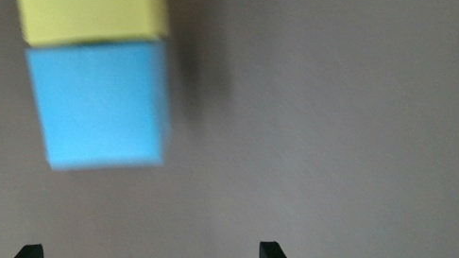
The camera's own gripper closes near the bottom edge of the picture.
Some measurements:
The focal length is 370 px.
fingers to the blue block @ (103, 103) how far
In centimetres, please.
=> 7.1 cm
